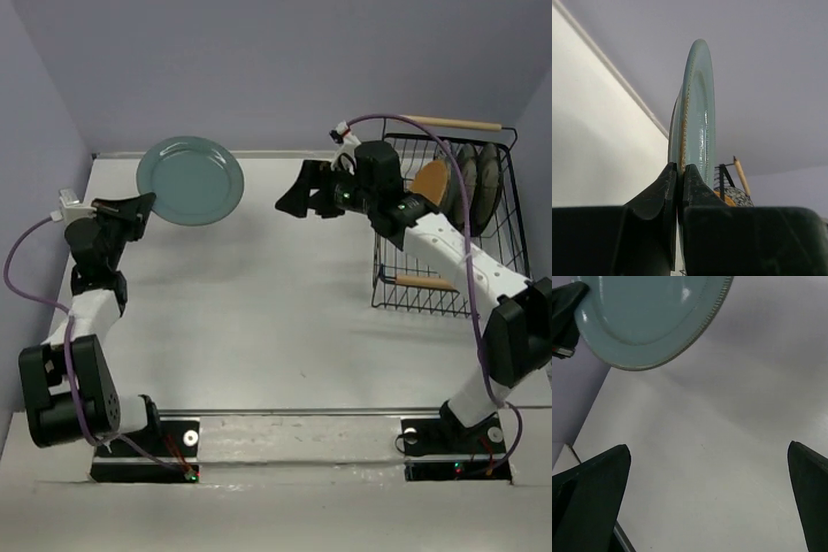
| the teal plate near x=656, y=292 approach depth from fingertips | 183 mm |
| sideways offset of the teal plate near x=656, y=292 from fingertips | 54 mm to the left |
